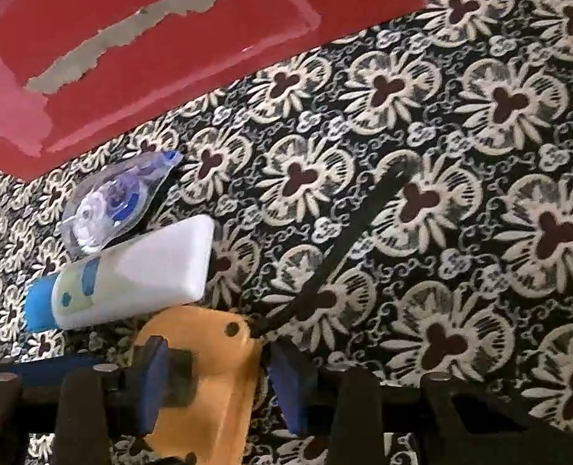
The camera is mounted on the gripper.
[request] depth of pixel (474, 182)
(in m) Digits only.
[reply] 0.152
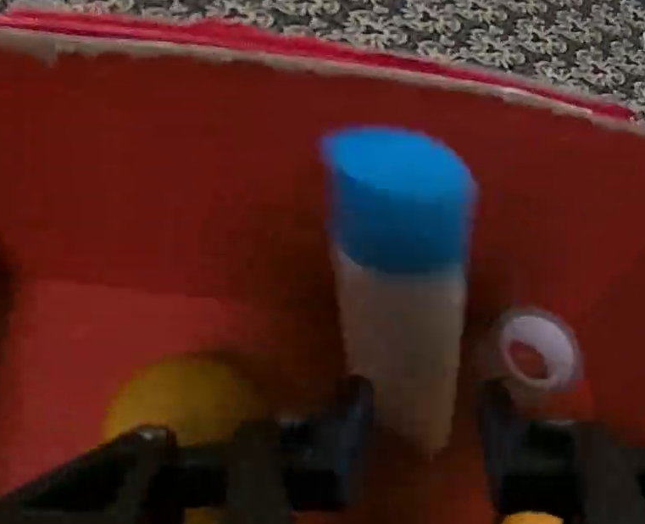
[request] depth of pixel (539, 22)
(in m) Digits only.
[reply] 0.440
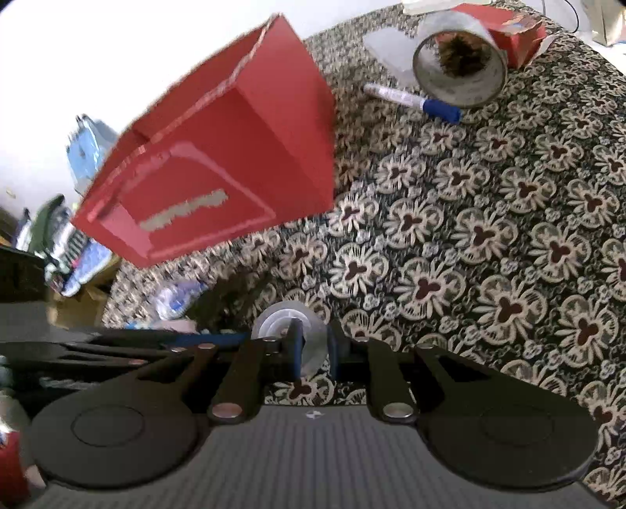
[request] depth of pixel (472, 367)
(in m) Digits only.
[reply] 0.067
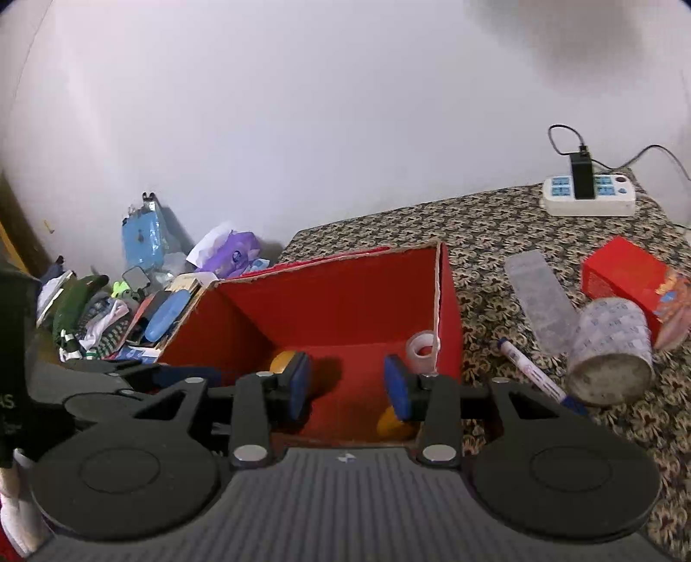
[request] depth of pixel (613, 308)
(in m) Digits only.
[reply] 0.197
